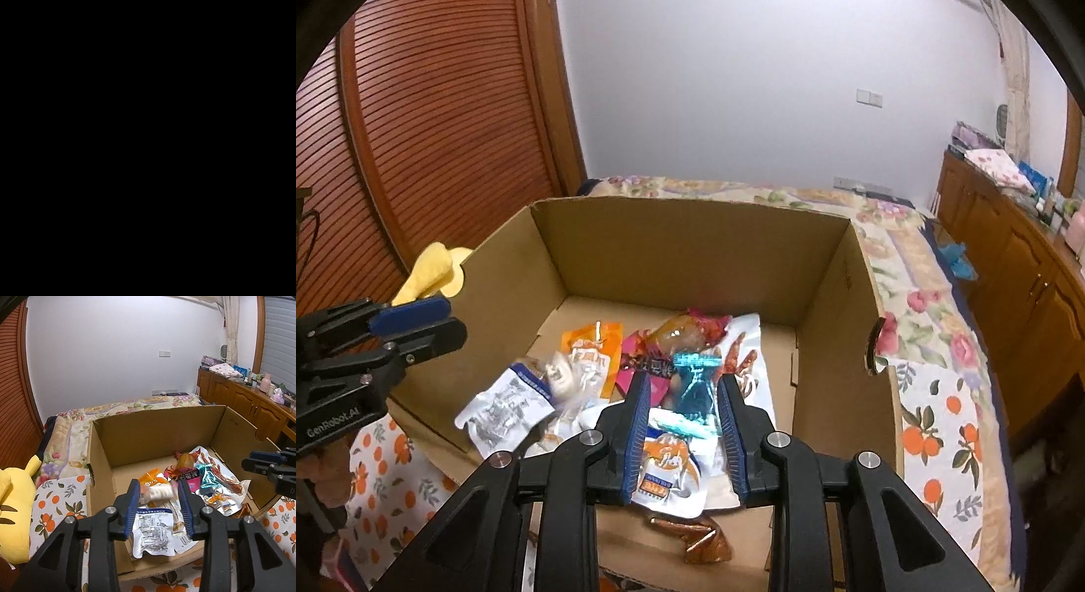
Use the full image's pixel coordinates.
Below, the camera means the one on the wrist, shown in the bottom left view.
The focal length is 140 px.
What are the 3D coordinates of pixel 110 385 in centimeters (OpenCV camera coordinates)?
(-53.2, -78.9, 175.3)

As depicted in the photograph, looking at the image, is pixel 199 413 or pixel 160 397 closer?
pixel 199 413

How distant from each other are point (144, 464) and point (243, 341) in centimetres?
218.0

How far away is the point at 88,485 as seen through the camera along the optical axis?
0.431 ft

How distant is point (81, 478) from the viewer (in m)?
0.28

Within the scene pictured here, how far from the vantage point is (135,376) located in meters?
1.77

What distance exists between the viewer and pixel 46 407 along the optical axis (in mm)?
1602

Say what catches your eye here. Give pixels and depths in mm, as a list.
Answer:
- blurred white snack [160,491]: 240 mm
- cardboard box [156,432]: 285 mm

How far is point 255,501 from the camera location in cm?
21.2

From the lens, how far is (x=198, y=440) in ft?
1.10

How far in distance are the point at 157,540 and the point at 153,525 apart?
0.02 m

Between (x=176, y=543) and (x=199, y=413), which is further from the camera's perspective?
(x=199, y=413)

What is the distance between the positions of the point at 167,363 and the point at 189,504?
6.791 ft

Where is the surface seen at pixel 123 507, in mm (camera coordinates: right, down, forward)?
(-16, 39, 80)

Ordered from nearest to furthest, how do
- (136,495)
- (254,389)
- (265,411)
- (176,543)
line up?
(136,495), (176,543), (265,411), (254,389)

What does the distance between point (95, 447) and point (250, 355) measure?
6.973 feet

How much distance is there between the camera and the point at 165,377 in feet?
6.21

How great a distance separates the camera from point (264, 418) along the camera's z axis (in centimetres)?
100.9
